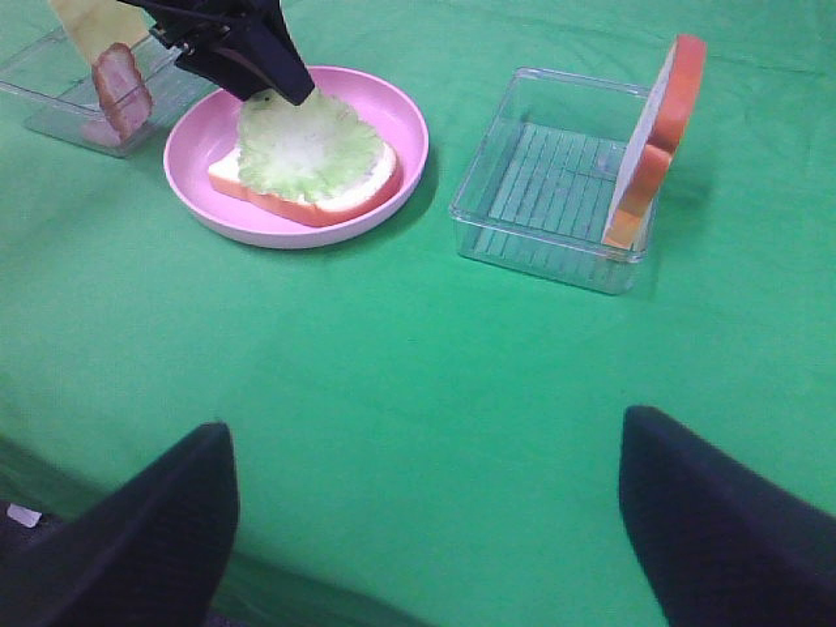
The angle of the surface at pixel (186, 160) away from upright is 44 degrees.
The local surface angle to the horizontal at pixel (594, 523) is 0 degrees.
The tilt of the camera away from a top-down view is 38 degrees.
